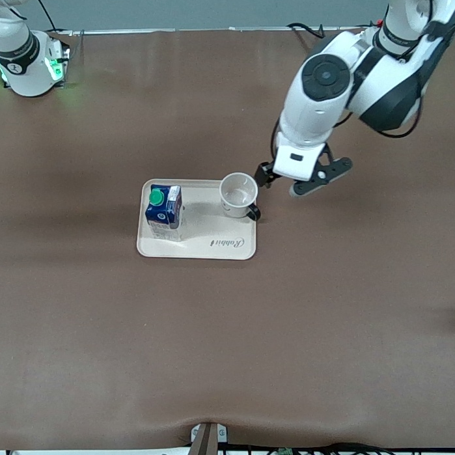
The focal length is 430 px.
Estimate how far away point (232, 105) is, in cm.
124.7
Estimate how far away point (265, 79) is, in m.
1.283
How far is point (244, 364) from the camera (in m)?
1.008
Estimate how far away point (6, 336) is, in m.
1.043
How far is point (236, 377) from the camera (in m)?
0.996
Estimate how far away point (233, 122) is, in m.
1.233
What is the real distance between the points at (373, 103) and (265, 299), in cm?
57.0
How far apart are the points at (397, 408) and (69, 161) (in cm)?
103.5
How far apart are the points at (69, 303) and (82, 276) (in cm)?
7.1
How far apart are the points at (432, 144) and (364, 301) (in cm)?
50.1
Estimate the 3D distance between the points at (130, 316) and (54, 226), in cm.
32.2
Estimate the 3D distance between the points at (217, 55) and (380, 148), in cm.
56.1
